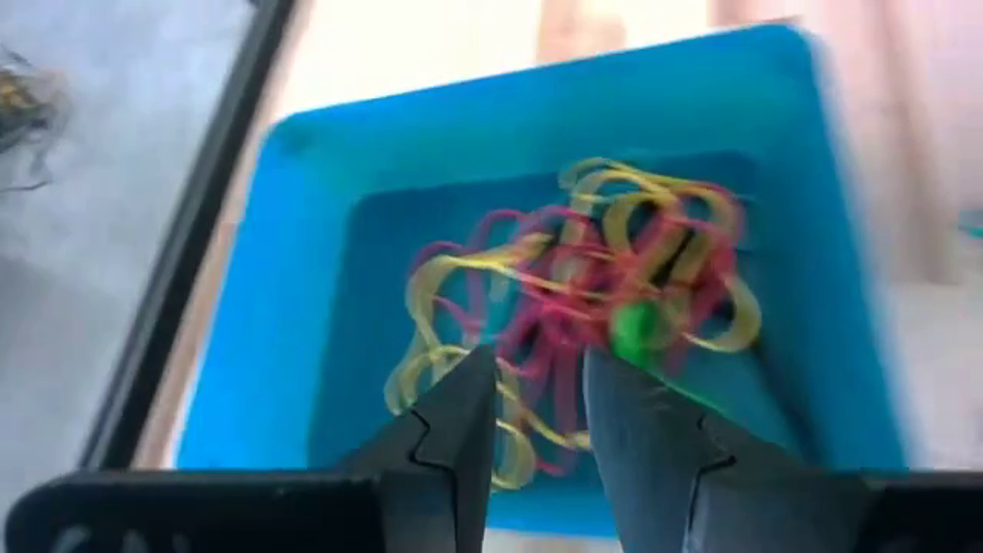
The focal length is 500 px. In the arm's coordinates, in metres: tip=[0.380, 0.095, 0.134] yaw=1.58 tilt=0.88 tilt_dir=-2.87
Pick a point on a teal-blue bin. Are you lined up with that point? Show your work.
Teal-blue bin: at (384, 171)
Spot straight below the gripper: (607, 455)
Offset right in the image ≈ -0.104 m
Offset up in the image ≈ 0.153 m
Image right, in the arm's axes = (cos(yaw), sin(yaw)) = (cos(1.58), sin(1.58)) = (-0.009, 1.000)
Image up, in the arm's axes = (-sin(yaw), cos(yaw)) = (-1.000, -0.009)
Move = offset right × image right + offset up × image up = -0.104 × (-0.009, 1.000) + 0.153 × (-1.000, -0.009) = (-0.152, -0.105) m
Goal = tip + move = (0.380, 0.095) + (-0.152, -0.105) = (0.228, -0.010) m
Length of the move = √((-0.152)² + (-0.105)²) = 0.185 m
Lined up (within 0.02 m)? 0.185 ≥ 0.02, so no
